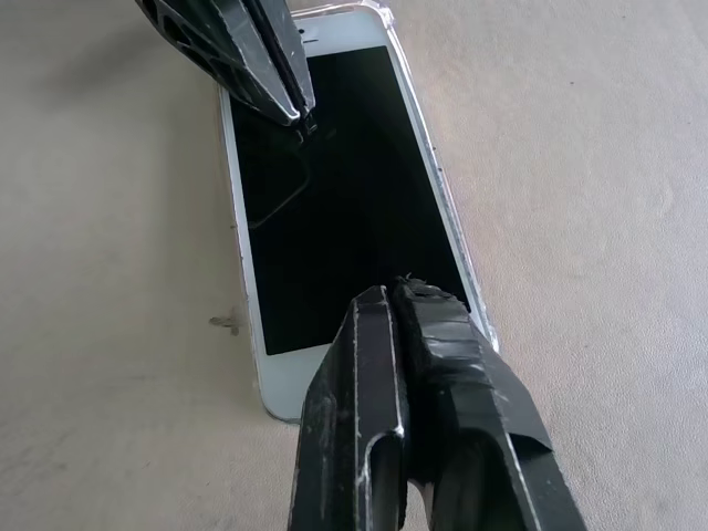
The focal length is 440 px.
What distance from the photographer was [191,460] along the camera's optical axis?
0.368 ft

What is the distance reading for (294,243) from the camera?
11.3 centimetres

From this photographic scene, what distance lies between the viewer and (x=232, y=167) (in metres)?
0.118

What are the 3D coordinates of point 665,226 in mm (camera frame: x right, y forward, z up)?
(98, 134, 12)

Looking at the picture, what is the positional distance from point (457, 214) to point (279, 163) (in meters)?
0.056

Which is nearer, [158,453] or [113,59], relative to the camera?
[158,453]

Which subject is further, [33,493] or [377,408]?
[33,493]

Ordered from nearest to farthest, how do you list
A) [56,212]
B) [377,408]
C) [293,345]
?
[377,408]
[293,345]
[56,212]

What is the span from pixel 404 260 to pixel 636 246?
7.6cm

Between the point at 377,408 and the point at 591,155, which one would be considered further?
the point at 591,155

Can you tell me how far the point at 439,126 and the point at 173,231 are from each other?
0.092 meters

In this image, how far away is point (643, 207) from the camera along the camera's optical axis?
136 millimetres

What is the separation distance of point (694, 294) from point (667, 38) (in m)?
0.101

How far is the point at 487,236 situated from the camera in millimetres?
132

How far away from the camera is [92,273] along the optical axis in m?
0.128

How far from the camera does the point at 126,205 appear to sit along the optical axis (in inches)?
5.30

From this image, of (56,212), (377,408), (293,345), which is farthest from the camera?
(56,212)

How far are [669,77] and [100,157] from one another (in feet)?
0.652

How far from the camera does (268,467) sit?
0.111 m

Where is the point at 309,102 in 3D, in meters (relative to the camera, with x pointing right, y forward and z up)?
(-0.011, 0.118, 0.044)

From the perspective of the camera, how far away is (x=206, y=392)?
117mm

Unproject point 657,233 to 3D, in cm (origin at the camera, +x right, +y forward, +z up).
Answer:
(9.5, 13.3, 1.0)

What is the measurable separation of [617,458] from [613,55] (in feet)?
0.450
